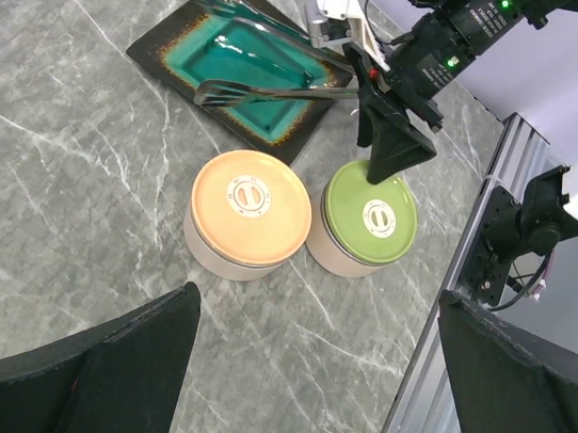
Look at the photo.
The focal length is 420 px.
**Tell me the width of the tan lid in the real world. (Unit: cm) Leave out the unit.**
11.1

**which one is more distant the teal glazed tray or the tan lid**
teal glazed tray

